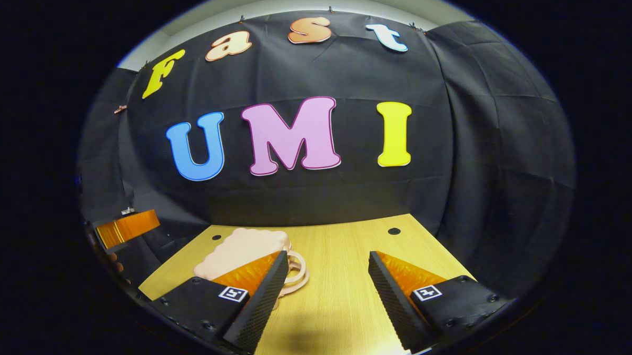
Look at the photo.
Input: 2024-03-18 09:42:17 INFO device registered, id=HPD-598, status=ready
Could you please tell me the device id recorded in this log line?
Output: The device id is HPD-598.
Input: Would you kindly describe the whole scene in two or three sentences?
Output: The photo is a round fisheye view from a gripper, whose two black and orange fingers reach in from the bottom over a light wooden table. A pale pinkish-beige object with ring-shaped parts beside it rests on the left part of the table. Behind the table, large colorful letters spelling "Fast UMI" are attached to a black cloth.
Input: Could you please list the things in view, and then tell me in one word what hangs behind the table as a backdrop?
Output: Curtain
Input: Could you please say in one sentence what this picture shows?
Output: A fisheye view shows two gripper fingers over a light wooden table, with colorful letters reading "Fast UMI" on a black cloth backdrop.
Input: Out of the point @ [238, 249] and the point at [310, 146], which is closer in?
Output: The point @ [238, 249].
